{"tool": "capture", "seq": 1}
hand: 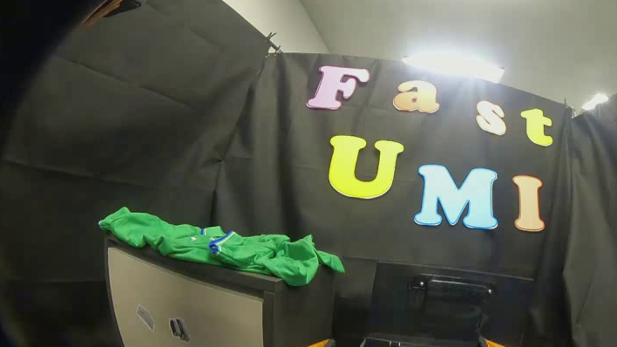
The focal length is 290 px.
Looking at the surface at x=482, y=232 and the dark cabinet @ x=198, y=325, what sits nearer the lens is the dark cabinet @ x=198, y=325.
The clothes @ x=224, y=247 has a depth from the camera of 0.350 meters.
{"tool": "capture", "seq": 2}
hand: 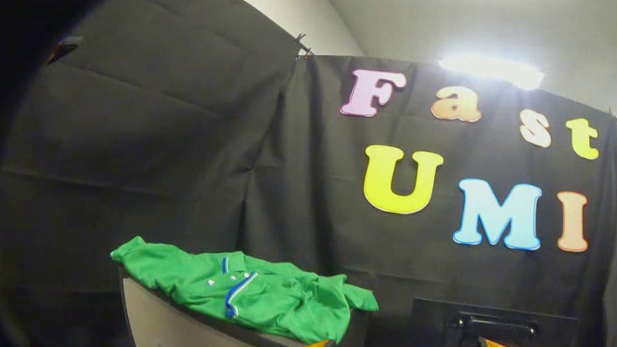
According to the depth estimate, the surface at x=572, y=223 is 0.792 meters from the camera.
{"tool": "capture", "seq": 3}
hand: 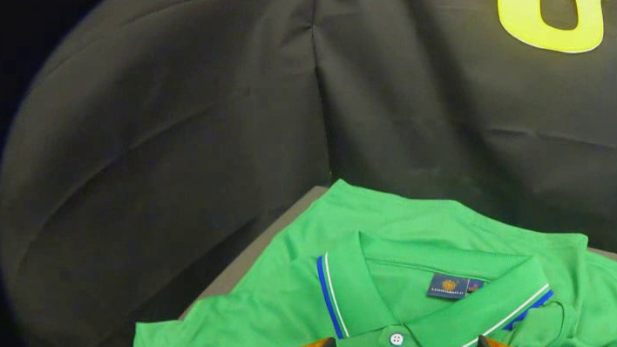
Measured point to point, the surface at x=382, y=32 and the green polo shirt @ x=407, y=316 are 0.746 meters apart.
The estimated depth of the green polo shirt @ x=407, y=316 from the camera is 0.173 meters.
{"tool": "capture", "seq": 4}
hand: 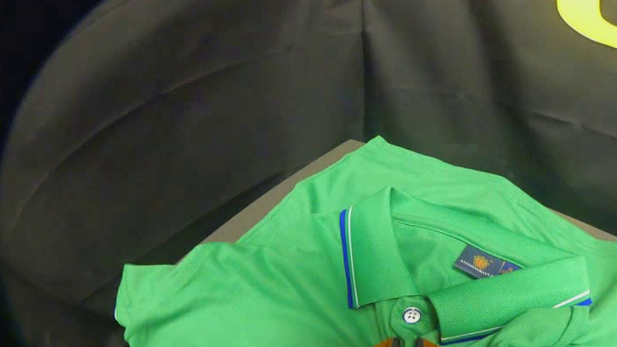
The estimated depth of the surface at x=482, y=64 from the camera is 0.581 meters.
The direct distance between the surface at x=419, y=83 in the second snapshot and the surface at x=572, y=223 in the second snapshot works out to 1.062 meters.
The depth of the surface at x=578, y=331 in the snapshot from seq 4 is 0.077 meters.
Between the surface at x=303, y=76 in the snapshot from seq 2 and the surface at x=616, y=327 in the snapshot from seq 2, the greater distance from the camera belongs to the surface at x=303, y=76 in the snapshot from seq 2.
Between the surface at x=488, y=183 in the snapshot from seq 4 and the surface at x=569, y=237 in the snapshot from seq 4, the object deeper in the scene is the surface at x=488, y=183 in the snapshot from seq 4.
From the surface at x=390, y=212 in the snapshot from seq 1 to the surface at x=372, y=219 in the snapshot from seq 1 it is 0.080 meters.
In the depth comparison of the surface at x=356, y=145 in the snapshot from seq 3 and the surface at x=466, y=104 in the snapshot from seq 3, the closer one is the surface at x=466, y=104 in the snapshot from seq 3.
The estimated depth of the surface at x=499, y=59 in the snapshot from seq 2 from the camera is 2.274 meters.
